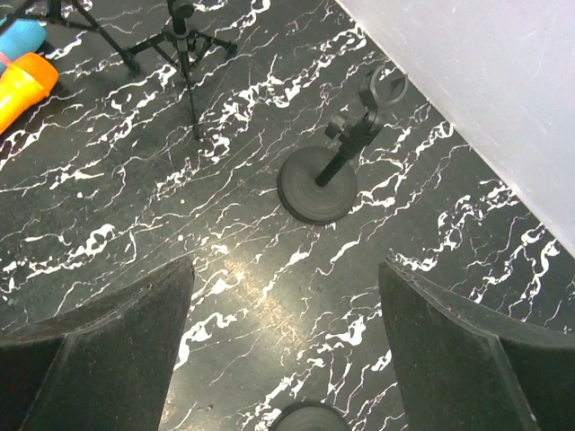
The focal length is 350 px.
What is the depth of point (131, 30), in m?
0.509
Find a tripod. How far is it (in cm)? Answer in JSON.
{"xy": [186, 39], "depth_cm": 42.2}
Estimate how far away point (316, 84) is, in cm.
54.8
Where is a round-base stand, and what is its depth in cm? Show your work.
Pixel: (316, 206)
Edges: (288, 157), (345, 214)
Size in pixels = sqrt((345 - 288)^2 + (214 - 157)^2) = 81 px
Physical size: about 11.3 cm
Distance = focal length * physical size / size in pixels = 350 * 11.3 / 81 = 48.8 cm
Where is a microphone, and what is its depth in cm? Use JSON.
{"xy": [29, 80], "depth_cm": 42.0}
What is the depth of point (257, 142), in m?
0.506
